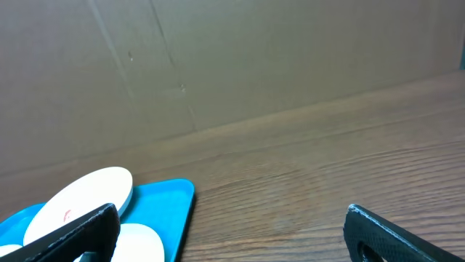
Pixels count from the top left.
Which way should the end effector shift to line up with the teal tray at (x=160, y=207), left or right?
left
Forward distance along the approach axis, fingertips to the teal tray in centimeters? Round it.
23
